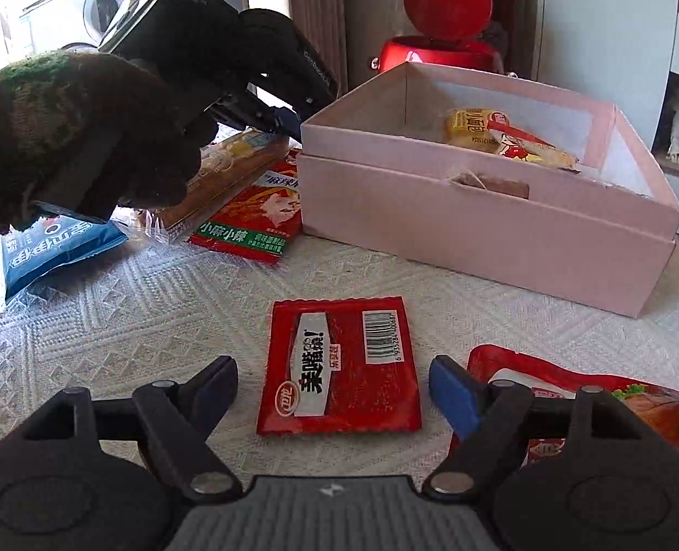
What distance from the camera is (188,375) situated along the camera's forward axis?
167mm

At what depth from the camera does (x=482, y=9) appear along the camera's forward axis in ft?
2.304

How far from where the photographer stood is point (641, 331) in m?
0.171

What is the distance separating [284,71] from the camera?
0.742 ft

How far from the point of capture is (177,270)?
222 mm

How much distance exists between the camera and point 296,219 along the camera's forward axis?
239mm

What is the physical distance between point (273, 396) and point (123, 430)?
80mm

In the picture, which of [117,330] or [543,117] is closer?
[117,330]

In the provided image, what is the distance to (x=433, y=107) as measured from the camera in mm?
344

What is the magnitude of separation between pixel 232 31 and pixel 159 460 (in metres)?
0.211

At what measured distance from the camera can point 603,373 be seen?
0.155 m

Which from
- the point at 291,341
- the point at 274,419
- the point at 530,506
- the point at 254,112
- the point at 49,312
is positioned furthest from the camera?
the point at 254,112

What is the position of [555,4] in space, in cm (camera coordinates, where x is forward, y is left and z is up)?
(84.0, -61.8, 76.2)

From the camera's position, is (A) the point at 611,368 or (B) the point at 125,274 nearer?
(A) the point at 611,368

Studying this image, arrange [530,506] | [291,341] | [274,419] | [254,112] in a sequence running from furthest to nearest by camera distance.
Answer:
[254,112] > [291,341] > [274,419] > [530,506]

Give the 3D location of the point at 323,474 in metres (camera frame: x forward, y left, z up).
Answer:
(0.133, 0.005, -0.071)

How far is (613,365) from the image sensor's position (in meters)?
0.158

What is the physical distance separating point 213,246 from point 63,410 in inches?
6.51

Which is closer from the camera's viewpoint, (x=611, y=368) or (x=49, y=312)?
(x=611, y=368)

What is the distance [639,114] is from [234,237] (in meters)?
1.305

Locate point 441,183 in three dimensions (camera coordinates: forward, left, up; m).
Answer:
(0.183, -0.048, 0.043)

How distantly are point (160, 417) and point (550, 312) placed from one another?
18.2cm

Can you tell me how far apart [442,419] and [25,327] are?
0.229 m
